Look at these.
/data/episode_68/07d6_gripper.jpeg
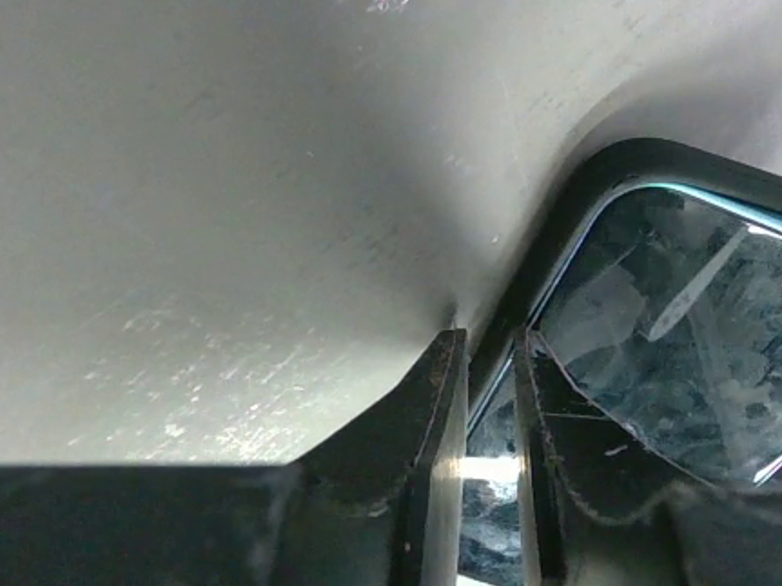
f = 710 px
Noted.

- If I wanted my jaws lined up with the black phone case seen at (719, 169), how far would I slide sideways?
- Looks like 0.04 meters right.
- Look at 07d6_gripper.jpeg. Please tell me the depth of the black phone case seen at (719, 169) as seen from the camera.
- Maybe 0.14 meters.
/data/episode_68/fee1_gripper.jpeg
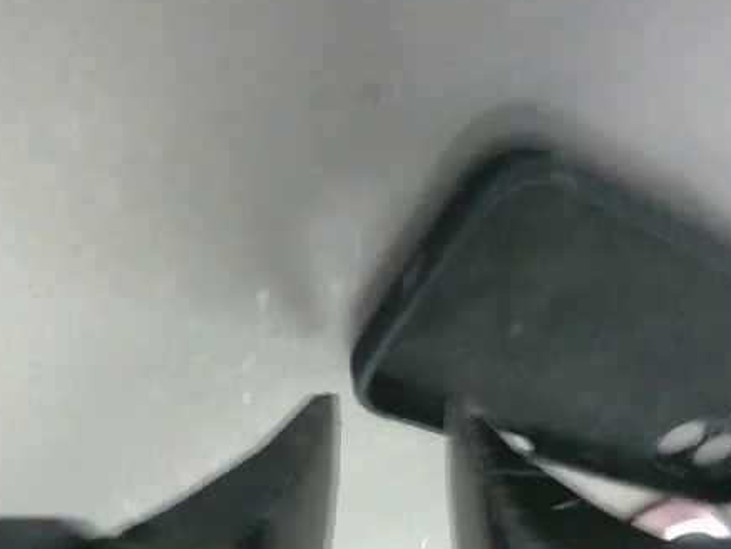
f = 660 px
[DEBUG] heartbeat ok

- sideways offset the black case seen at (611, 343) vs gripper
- Estimate: 0.06 meters right.
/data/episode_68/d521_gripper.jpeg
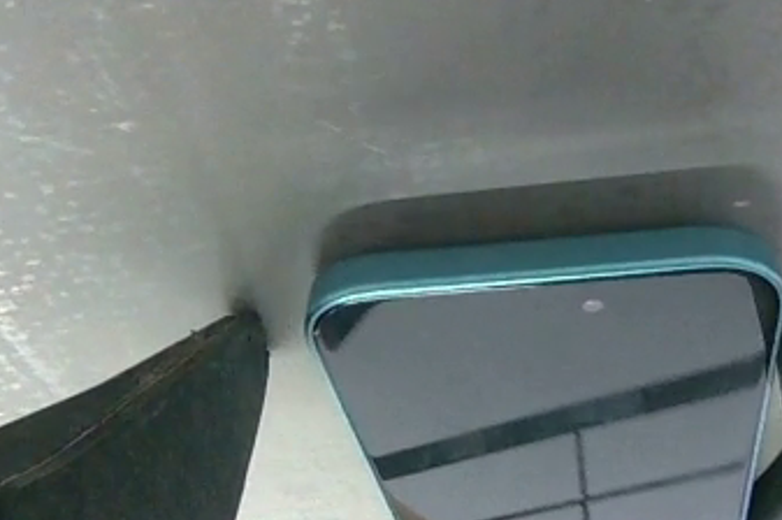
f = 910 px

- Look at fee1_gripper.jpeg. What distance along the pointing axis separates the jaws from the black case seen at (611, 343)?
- 0.03 meters from the fingertips.
